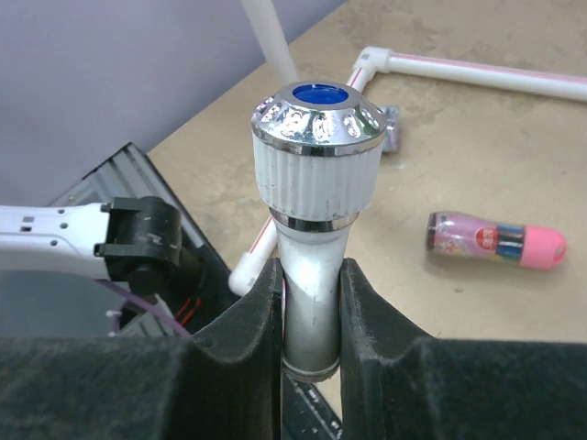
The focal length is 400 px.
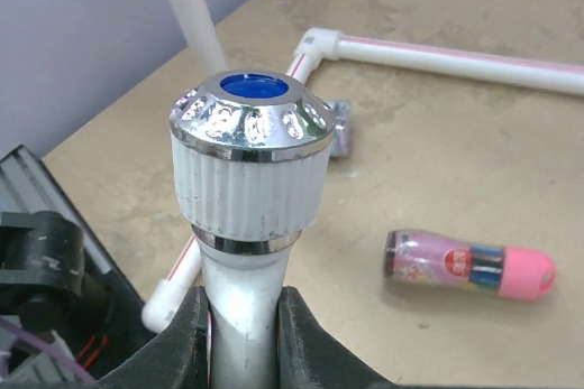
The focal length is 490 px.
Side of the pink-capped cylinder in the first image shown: right.
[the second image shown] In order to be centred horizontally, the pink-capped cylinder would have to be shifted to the left.
